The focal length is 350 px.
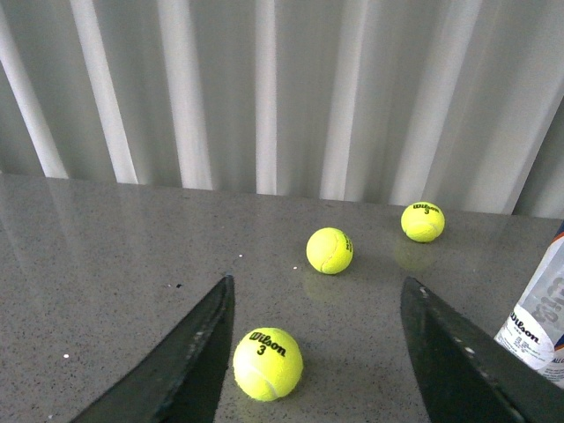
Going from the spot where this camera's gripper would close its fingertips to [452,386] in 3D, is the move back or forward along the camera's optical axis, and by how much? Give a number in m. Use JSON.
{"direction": "back", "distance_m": 0.027}

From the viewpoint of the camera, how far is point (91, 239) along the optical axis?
1.838 feet

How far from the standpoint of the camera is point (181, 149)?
2.290 feet

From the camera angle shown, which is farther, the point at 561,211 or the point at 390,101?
the point at 561,211

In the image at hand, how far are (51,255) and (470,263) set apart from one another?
2.118ft

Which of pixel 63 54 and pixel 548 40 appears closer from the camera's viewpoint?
pixel 548 40

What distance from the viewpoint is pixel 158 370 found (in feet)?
0.212

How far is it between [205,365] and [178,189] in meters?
0.688

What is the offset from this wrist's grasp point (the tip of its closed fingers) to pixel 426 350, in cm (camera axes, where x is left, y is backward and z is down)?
(-2.6, 1.7, 1.1)

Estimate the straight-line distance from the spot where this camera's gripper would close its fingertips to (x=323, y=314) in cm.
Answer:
36.5

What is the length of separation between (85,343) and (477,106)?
694mm

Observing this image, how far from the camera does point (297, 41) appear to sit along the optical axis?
1.881 feet

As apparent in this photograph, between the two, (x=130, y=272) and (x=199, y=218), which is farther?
(x=199, y=218)

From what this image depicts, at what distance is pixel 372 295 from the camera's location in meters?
0.482

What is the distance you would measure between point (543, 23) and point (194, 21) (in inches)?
21.21

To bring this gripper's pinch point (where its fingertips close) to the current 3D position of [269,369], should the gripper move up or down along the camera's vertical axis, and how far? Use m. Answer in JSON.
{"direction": "down", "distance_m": 0.118}

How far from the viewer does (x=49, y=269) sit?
494 millimetres

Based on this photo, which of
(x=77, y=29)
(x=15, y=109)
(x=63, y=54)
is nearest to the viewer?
(x=77, y=29)

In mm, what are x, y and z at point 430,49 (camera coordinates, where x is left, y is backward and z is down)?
(-242, -568, -272)

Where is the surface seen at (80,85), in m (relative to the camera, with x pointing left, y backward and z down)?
(0.372, -0.645, -0.243)

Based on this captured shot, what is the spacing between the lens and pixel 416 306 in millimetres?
89

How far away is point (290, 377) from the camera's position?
32.7cm

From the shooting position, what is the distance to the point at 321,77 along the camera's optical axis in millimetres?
606

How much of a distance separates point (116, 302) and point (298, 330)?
0.234 m

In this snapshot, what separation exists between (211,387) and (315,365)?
0.331 metres

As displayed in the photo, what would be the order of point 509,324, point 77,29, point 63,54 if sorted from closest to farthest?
1. point 509,324
2. point 77,29
3. point 63,54

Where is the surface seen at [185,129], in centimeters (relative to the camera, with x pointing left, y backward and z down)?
(18.2, -66.5, -16.6)
